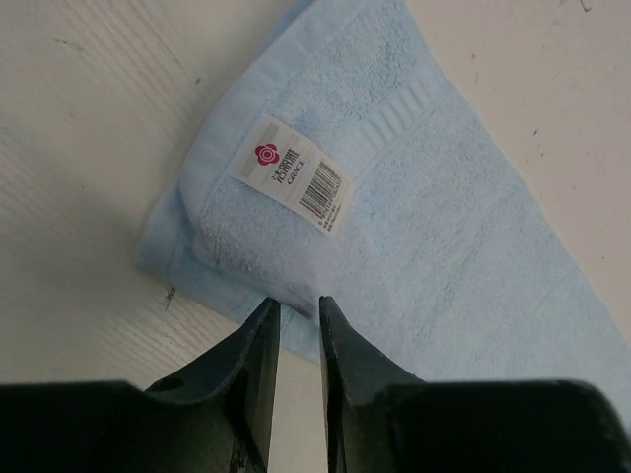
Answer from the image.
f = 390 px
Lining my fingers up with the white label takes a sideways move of 1.0 cm left.
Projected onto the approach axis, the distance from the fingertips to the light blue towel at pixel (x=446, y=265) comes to 6.7 cm.
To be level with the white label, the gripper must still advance 5.4 cm.
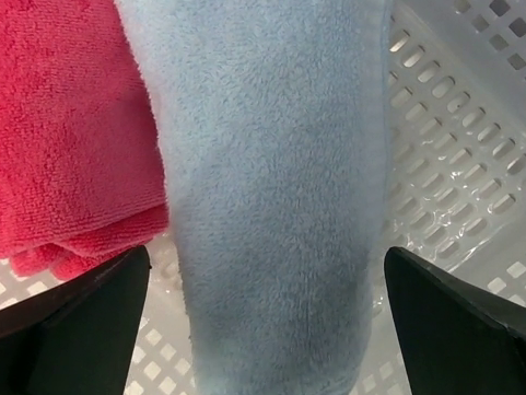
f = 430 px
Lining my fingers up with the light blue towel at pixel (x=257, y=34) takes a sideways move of 0.2 cm left.
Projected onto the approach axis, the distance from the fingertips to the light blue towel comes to 2.3 cm.
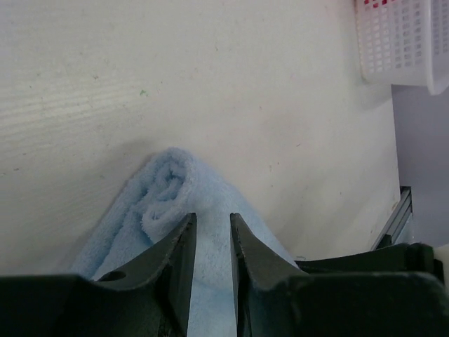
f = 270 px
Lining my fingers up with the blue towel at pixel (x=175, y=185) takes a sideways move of 2.7 cm left.
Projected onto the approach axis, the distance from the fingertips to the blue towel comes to 3.4 cm.
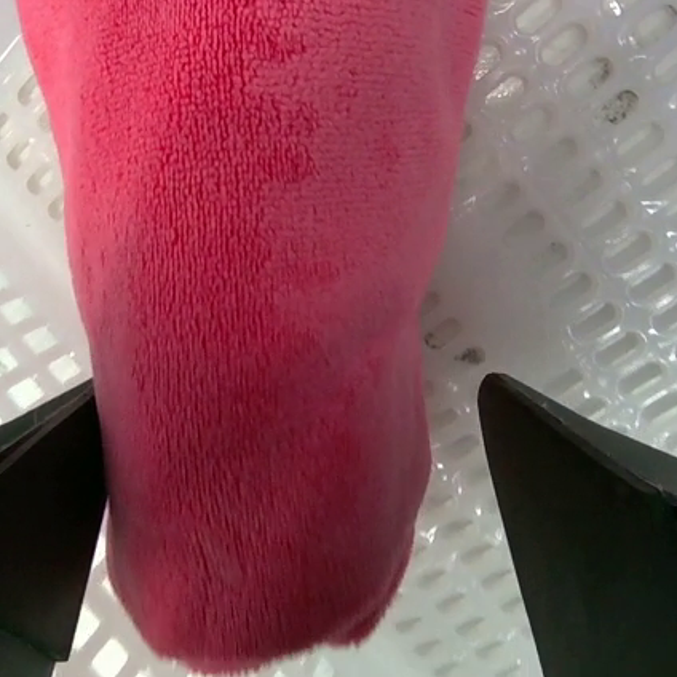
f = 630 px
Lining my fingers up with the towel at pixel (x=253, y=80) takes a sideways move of 0.6 cm left.
